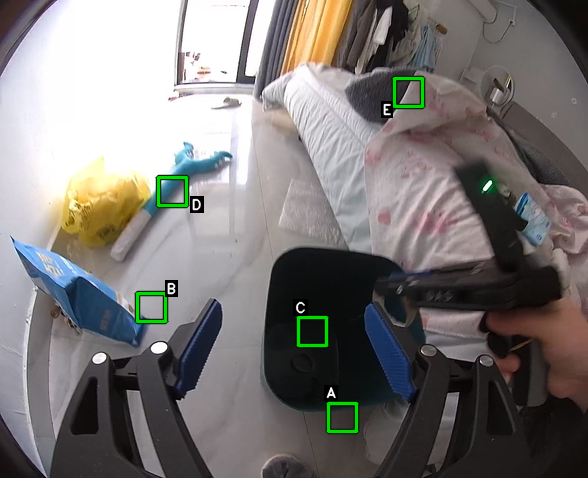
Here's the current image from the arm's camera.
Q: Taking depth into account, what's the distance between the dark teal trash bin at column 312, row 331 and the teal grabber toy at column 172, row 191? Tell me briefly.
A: Close to 0.671 metres.
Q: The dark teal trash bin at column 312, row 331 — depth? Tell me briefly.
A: 0.509 metres.
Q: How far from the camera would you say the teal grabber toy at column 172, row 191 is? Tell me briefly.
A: 0.735 metres, roughly.
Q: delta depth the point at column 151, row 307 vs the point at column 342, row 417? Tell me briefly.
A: Close to 0.071 metres.
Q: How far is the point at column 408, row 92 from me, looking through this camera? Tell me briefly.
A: I'd say 0.284 metres.
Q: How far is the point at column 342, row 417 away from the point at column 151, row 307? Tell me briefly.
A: roughly 0.535 metres
